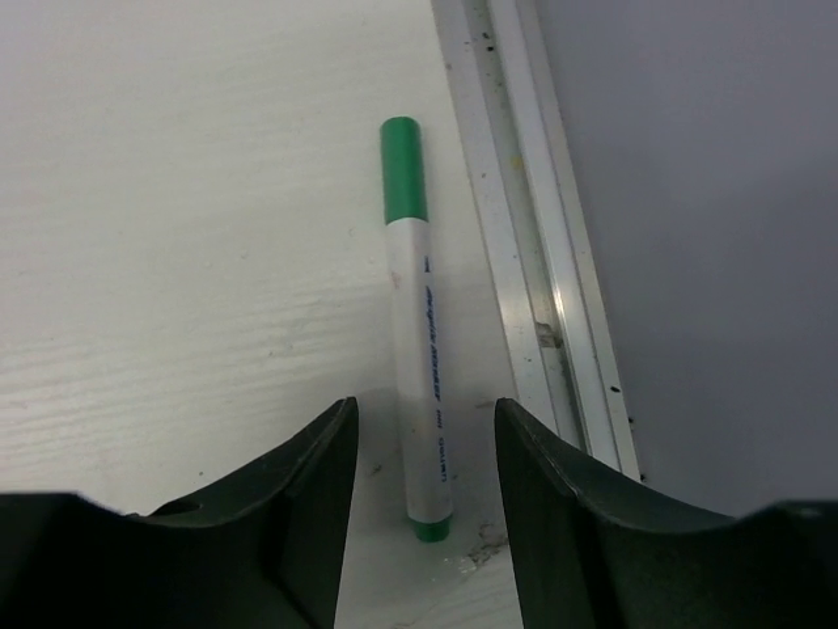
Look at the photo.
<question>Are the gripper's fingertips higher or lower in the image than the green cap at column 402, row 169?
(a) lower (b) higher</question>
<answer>a</answer>
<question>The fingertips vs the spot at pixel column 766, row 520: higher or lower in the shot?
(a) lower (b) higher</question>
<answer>b</answer>
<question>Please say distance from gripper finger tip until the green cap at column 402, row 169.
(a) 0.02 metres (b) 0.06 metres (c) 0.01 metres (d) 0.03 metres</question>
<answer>b</answer>
